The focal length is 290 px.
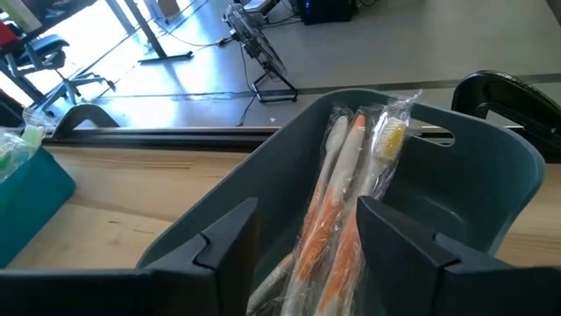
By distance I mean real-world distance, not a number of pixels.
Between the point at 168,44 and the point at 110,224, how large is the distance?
3.439m

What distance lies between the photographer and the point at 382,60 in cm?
191.6

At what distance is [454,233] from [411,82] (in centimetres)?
168.1

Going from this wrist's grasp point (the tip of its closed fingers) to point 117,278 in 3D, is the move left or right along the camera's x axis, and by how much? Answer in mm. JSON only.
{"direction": "left", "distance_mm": 31}

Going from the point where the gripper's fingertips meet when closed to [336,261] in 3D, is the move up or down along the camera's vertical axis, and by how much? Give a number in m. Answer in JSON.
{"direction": "down", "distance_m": 0.043}

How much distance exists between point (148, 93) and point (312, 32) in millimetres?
1557

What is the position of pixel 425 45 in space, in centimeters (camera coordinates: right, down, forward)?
(93.8, -75.7, 190.2)

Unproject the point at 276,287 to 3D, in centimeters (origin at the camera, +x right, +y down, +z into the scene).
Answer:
(-0.7, 8.9, 19.5)

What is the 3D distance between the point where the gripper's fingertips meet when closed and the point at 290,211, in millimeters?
127

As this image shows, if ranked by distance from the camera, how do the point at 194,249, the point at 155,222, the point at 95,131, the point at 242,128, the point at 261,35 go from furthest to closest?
the point at 261,35
the point at 95,131
the point at 242,128
the point at 155,222
the point at 194,249

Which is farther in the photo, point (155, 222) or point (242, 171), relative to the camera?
point (155, 222)

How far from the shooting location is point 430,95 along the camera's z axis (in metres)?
1.557

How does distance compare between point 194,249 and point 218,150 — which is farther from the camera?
point 218,150

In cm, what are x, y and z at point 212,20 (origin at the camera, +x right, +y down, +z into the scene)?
(-88.1, -164.1, 338.8)

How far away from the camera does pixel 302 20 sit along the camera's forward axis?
2.652 metres

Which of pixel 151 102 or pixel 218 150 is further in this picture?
pixel 151 102

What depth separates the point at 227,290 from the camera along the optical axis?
6.7 centimetres

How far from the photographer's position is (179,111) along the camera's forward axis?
7.153 ft

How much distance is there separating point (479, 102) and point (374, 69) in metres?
1.747

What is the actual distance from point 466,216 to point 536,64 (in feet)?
6.116

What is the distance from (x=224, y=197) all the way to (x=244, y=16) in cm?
180.0

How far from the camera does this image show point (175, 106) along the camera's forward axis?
225.2cm

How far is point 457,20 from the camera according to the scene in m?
2.010

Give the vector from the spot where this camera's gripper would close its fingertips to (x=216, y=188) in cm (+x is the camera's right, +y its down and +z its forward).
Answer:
(-5.6, 0.1, 7.5)

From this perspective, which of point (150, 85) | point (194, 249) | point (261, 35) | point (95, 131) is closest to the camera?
point (194, 249)

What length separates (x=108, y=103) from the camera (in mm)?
2662

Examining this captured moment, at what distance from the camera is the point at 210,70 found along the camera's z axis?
2519mm
